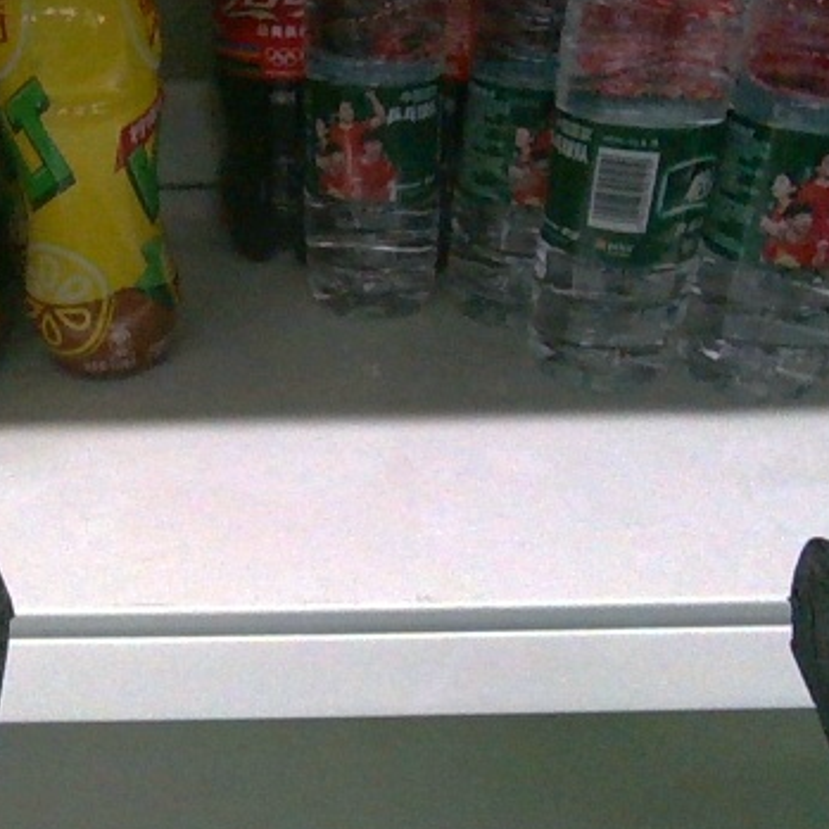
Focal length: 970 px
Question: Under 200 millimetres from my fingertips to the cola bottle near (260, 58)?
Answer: no

